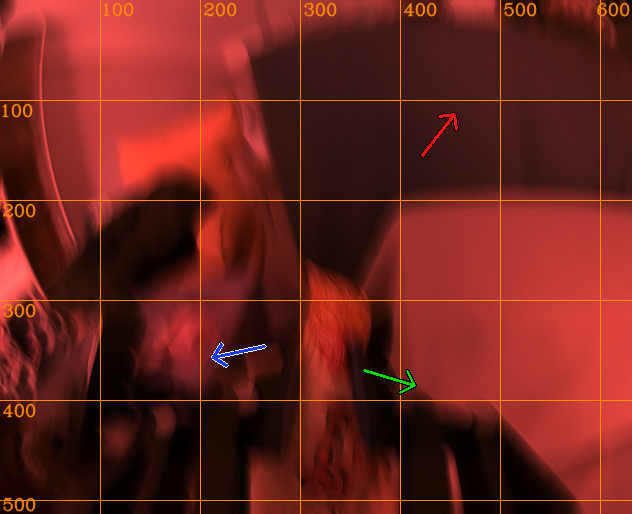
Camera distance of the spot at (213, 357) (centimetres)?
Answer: 32.7
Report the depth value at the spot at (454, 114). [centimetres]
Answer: 28.9
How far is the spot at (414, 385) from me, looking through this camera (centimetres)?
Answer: 14.0
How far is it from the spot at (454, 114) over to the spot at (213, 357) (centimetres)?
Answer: 44.9
